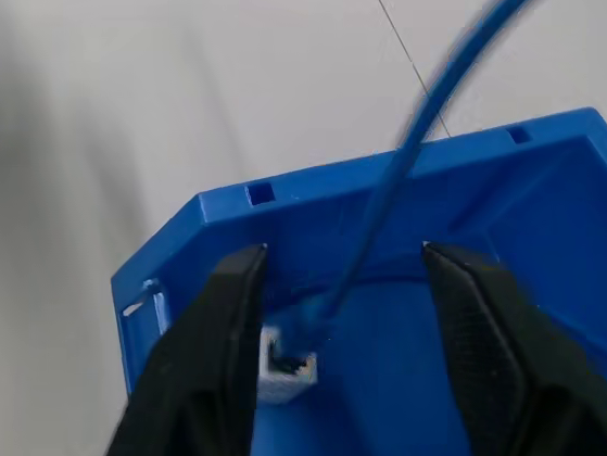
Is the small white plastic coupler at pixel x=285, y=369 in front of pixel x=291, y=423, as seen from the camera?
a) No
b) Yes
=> b
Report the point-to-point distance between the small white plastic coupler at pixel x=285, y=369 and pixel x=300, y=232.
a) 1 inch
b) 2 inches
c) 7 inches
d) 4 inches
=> b
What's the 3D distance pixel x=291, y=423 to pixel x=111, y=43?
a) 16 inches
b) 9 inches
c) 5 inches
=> b
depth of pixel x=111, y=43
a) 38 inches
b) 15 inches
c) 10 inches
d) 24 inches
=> c
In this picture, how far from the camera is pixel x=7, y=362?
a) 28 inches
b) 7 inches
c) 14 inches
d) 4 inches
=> b
